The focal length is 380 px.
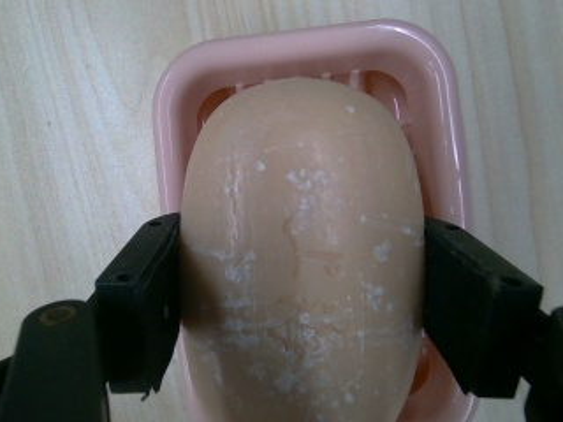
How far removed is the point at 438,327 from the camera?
3.23 inches

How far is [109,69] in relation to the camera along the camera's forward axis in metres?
0.134

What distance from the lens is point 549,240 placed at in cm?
13.7

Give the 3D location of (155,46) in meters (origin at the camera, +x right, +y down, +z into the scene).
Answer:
(-0.045, -0.059, 0.134)

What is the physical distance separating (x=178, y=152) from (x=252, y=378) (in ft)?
0.203

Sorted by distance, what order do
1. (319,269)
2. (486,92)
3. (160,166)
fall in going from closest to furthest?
1. (319,269)
2. (160,166)
3. (486,92)

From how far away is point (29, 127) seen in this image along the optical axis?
0.136m

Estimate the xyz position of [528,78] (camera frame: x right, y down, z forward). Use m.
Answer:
(0.084, -0.045, 0.135)

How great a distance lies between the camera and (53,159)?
136 millimetres

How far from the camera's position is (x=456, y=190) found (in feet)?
0.323

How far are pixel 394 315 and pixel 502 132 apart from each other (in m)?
0.093

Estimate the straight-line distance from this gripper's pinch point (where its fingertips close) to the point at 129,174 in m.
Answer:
0.066

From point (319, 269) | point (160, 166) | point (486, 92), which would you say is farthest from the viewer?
point (486, 92)

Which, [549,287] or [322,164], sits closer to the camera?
[322,164]

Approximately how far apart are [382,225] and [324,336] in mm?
24

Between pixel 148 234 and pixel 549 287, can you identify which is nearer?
pixel 148 234

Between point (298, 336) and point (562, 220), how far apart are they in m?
0.119

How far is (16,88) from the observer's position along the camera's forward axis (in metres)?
0.135

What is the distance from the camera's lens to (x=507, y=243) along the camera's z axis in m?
0.137

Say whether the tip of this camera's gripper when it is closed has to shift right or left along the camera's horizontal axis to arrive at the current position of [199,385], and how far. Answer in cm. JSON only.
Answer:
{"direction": "left", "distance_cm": 2.0}

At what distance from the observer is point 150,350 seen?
0.219 ft

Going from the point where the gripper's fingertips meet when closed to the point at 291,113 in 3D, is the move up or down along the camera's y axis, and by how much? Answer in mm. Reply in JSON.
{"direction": "up", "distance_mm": 27}

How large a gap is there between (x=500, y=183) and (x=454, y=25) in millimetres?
57

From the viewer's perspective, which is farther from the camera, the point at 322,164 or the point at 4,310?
the point at 4,310

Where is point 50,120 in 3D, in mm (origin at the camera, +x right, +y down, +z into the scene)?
(-85, -33, 135)

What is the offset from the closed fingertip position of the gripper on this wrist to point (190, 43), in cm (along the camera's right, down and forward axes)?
(-3.5, -6.8, 2.1)

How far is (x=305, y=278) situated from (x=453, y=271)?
0.099 feet
